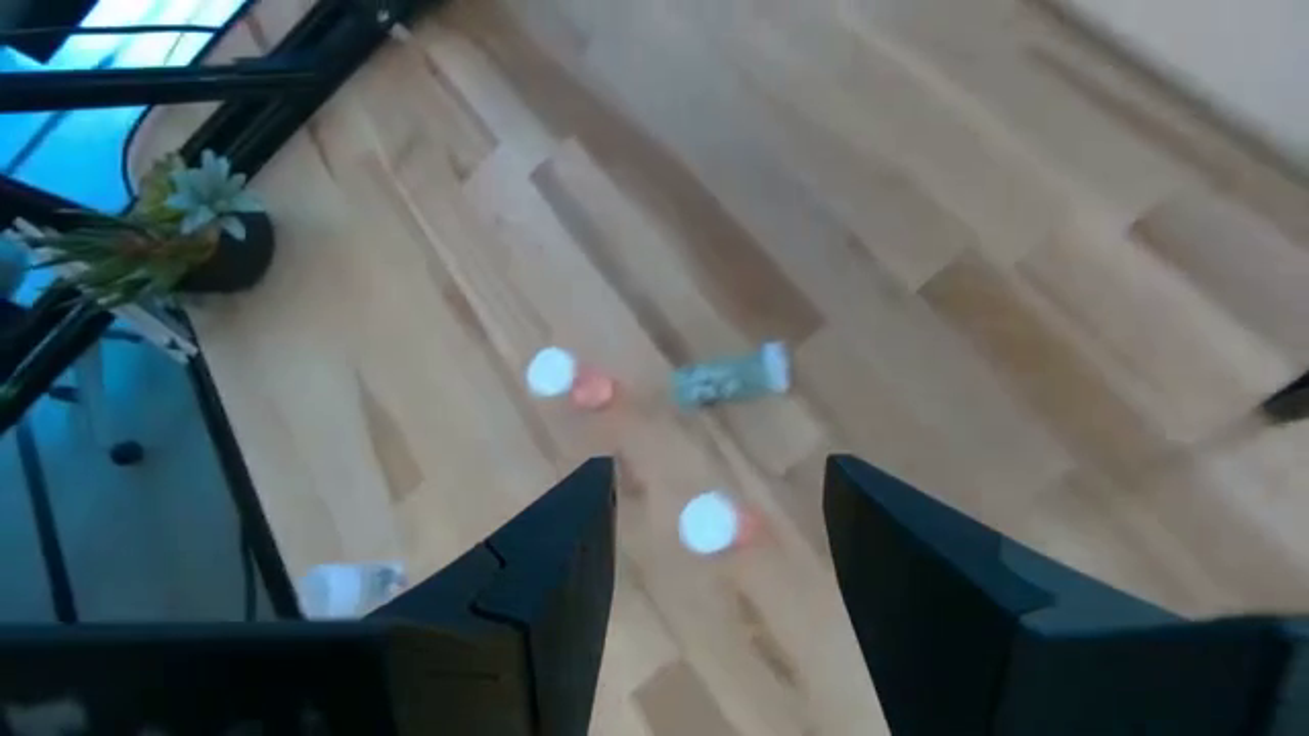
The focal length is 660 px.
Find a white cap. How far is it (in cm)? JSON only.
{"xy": [706, 522], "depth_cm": 31.3}
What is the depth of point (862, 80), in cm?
39.9
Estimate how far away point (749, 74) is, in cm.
42.7
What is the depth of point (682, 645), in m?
0.365
